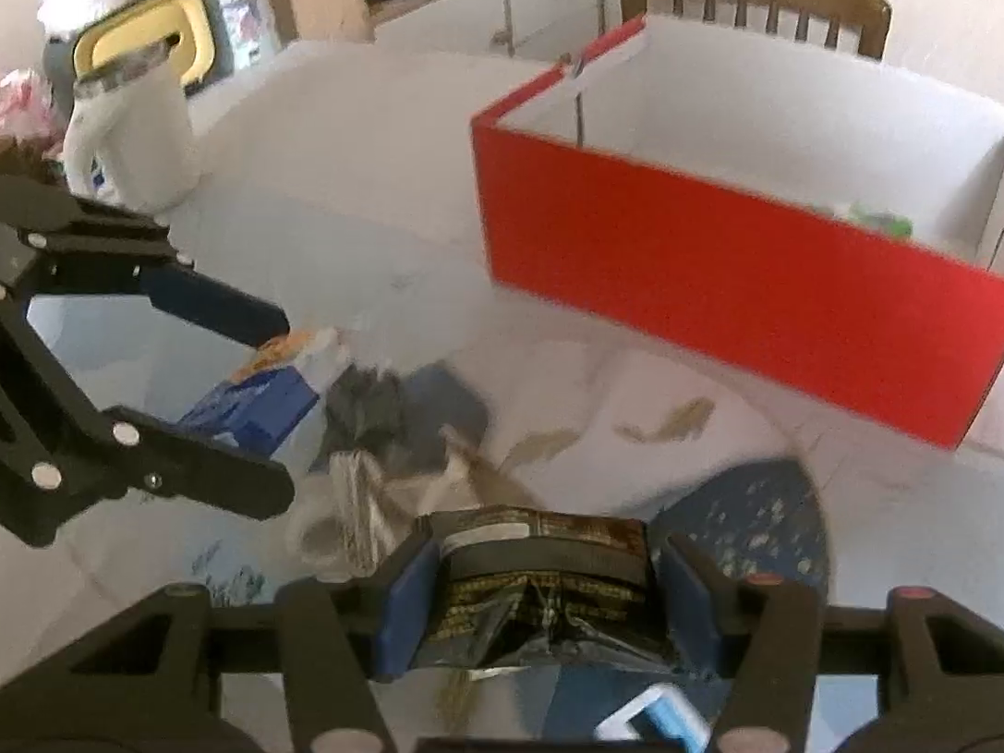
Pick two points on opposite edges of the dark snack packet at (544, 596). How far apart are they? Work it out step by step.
Physical span ≈ 3.3 cm
Opposite edges: (543, 662), (546, 511)
Span in the image = √((546 − 543)² + (662 − 511)²) = 151 px
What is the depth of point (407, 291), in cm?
41.5
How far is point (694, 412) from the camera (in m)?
0.34
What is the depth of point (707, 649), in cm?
9.6
